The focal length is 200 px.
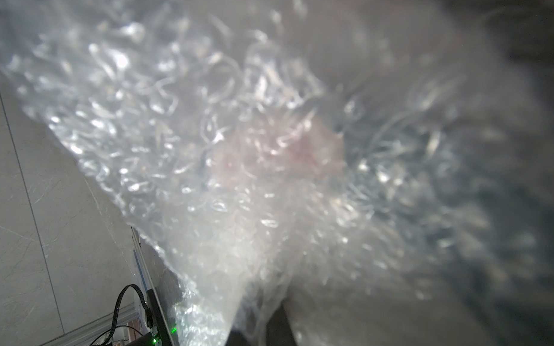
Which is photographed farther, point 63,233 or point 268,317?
point 63,233

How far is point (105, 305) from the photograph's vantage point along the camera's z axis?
1.735 feet

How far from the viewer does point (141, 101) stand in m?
0.063

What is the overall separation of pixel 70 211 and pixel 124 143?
560 mm

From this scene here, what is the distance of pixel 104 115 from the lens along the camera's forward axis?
0.065m

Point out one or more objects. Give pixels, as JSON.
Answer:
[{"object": "bubble wrap", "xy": [205, 135]}]

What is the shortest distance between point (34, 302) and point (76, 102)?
695mm

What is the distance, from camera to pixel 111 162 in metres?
0.072

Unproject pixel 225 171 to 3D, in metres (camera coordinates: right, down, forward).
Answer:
(-0.019, -0.001, 0.071)

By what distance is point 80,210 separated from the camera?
444 millimetres

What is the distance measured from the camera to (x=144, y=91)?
0.062m

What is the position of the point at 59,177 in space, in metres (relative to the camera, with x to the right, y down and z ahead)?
(-0.462, 0.009, 0.399)

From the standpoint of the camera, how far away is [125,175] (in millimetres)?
74

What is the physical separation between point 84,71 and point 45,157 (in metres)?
0.513

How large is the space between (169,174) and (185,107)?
25 mm

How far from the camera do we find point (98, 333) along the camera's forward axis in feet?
1.717

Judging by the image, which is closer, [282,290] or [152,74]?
[152,74]

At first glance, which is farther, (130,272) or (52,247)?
(130,272)
